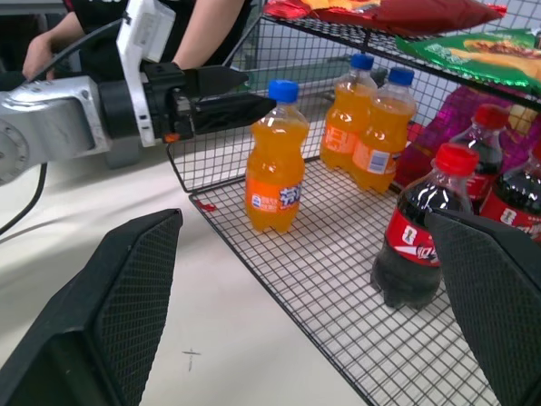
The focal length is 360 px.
**Depth of point <535, 386> from the viewer? Use inches.**
2.5

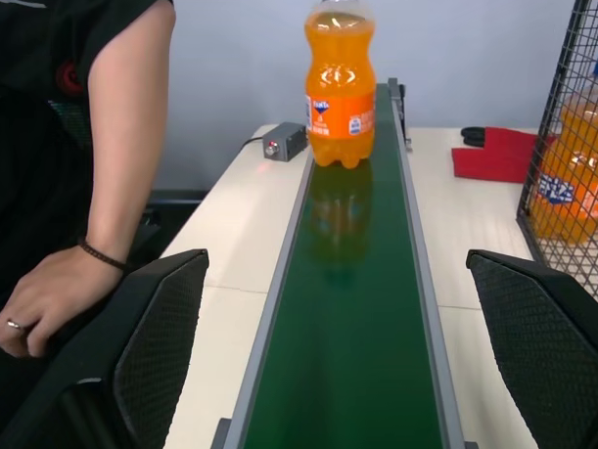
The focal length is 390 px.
**Depth of point <29, 205> from the viewer? Use inches.**
17.9

